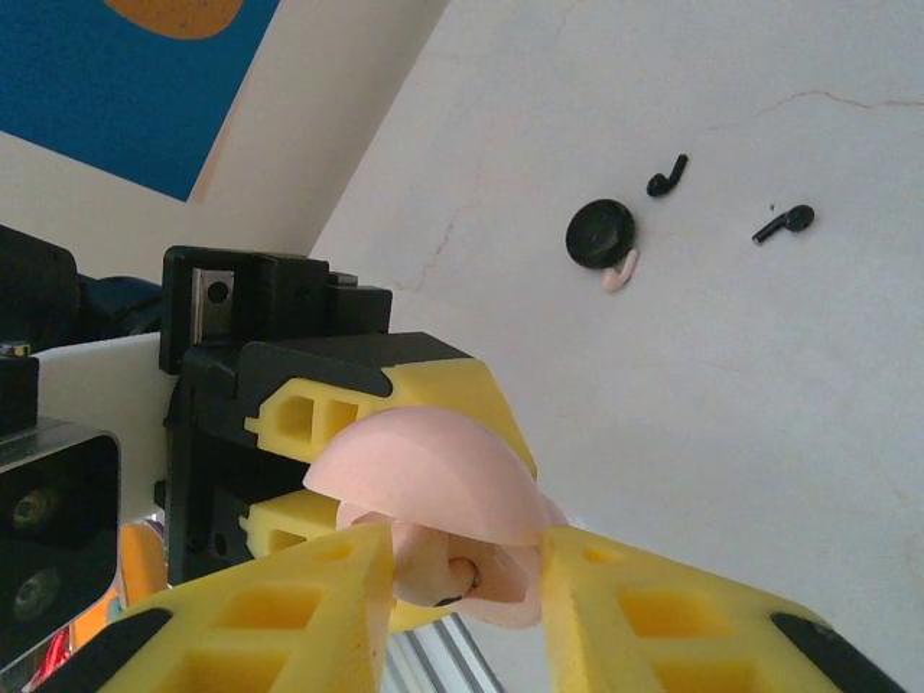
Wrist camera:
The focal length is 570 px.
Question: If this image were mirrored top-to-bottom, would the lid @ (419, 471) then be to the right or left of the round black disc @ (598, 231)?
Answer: left

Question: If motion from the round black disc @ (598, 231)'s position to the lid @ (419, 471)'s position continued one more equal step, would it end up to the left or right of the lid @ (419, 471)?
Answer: left

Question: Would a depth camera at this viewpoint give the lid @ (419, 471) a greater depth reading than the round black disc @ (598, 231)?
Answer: no

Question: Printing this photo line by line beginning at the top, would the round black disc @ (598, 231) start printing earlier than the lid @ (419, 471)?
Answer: yes

